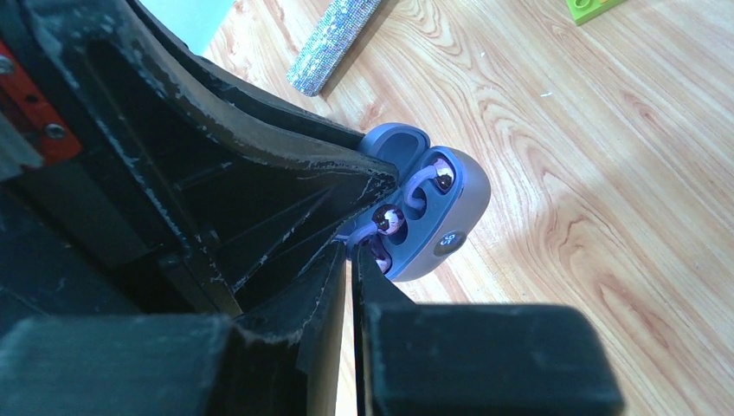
Input: how much farther is point x=711, y=323 compared to point x=102, y=283
A. 0.300 m
B. 0.145 m
Output: B
Input: How far does the camera sit from point x=183, y=200?
A. 0.111 m
B. 0.053 m
C. 0.037 m
D. 0.077 m
Output: D
Input: Compute the depth of point x=210, y=68 in camera coordinates.
A. 0.102 m
B. 0.223 m
Output: A
Input: Figure out the depth difference between point x=567, y=172 and the closer point x=686, y=188
A. 0.079 m
B. 0.158 m
C. 0.020 m
D. 0.039 m
Output: D
Input: Depth reading at point x=251, y=119?
A. 0.090 m
B. 0.059 m
Output: A
